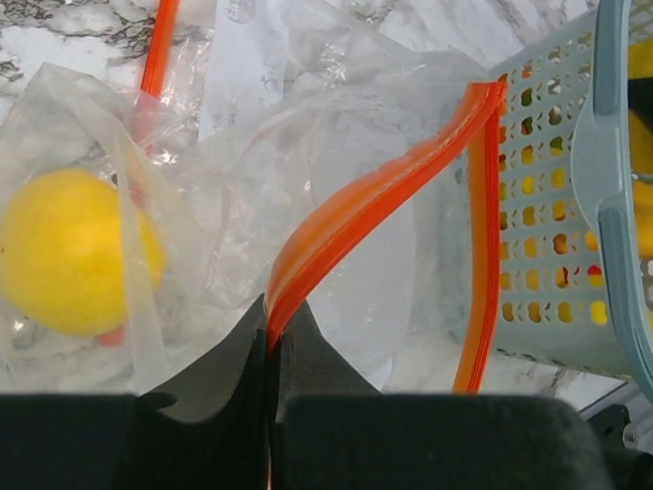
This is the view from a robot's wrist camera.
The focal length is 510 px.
1. Report the depth value at the basket seen at (613, 182). Use cm.
29.9
2. Guess how far point (365, 105) is from the lens. Use cm.
41.1
3. point (457, 62) or point (67, 115) nearer to camera
point (67, 115)
